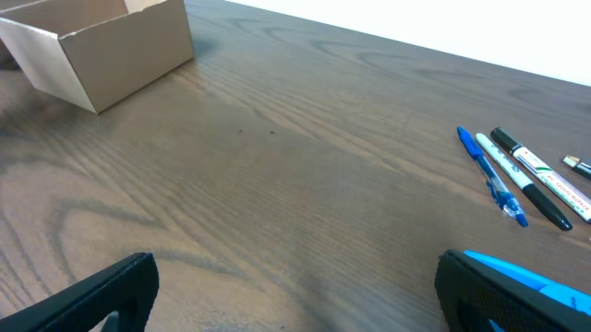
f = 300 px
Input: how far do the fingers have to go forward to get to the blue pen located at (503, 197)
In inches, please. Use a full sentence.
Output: In the pointing direction, the distance still to close between the jaws and the blue pen located at (503, 197) is 7.0 in.
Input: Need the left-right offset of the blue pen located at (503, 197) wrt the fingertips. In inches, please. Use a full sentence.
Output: The sideways correction needed to align the end effector with the blue pen located at (503, 197) is 8.0 in to the right.
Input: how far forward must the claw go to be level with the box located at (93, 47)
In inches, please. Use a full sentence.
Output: For the fingertips to be even with the box located at (93, 47), the arm must advance 11.7 in.
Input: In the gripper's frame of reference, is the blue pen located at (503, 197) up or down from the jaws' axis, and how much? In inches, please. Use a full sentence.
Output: For the arm to point straight at the blue pen located at (503, 197), its up/down shift in the end effector's frame is 3.1 in down.
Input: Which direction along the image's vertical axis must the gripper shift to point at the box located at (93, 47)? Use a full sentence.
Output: Seen from the hand camera, aiming at the box located at (93, 47) calls for a shift up.
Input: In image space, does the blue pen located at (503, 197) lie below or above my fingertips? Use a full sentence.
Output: The blue pen located at (503, 197) appears above the fingertips in the photo.
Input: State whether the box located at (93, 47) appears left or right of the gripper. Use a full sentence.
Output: For alignment with the box located at (93, 47), the direction of travel is left.
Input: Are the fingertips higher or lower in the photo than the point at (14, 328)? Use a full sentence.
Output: The fingertips are higher in the photo.
